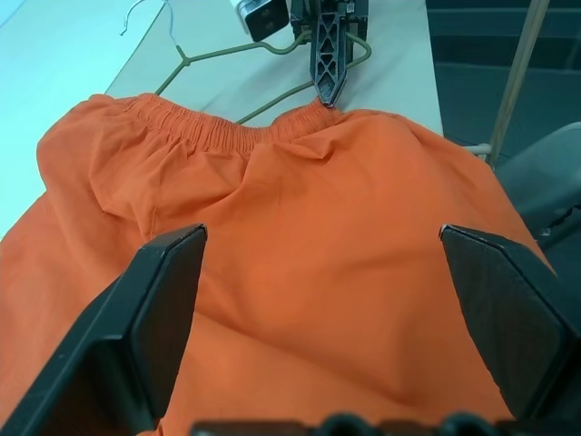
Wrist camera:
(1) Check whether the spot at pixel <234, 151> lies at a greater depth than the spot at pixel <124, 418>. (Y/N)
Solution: Y
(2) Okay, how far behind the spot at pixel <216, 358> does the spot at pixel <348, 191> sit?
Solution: Depth difference is 4.6 centimeters.
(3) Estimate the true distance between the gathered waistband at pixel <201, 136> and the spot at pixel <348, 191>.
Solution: Approximately 12.6 centimeters.
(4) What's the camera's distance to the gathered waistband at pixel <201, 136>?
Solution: Its depth is about 28.4 centimeters.
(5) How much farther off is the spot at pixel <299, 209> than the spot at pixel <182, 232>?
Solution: Just about 15.5 centimeters.
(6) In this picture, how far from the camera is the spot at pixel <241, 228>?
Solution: That's 24.9 centimeters.
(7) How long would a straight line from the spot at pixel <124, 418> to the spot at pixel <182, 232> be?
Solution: Somewhere around 4.4 centimeters.
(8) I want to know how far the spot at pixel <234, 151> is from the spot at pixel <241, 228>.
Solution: It's about 6.9 centimeters.
